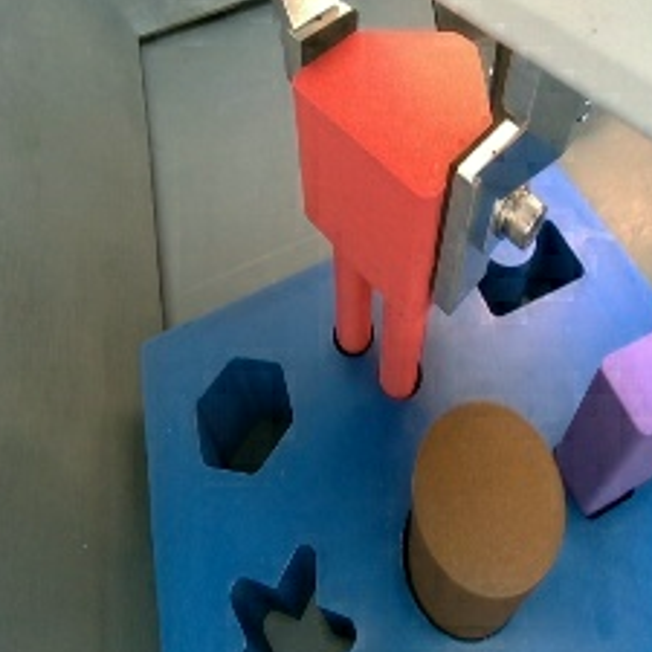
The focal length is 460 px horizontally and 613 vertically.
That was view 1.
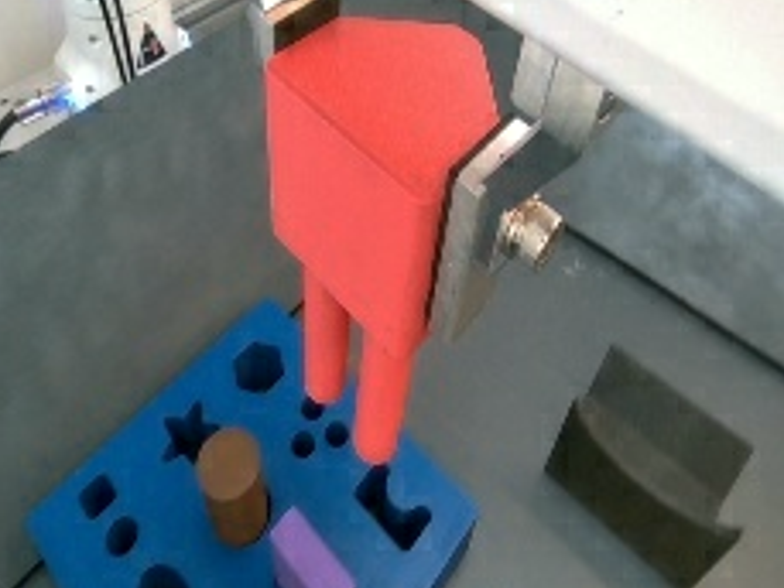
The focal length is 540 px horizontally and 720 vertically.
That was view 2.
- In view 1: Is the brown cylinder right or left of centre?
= right
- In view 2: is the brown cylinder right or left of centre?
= left
